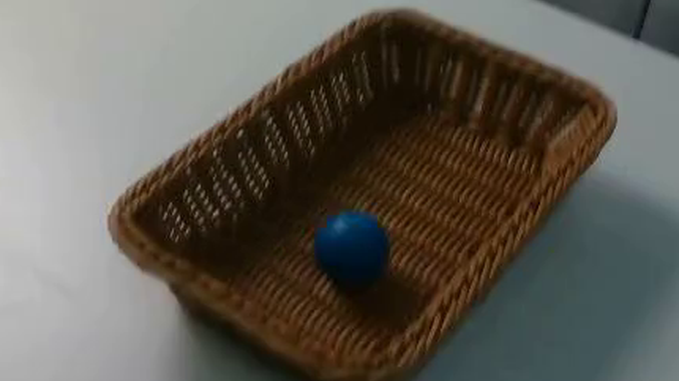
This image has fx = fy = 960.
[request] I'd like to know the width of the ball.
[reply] Approx. 42 millimetres.
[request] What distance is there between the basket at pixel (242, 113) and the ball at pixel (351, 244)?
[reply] Approx. 114 millimetres.
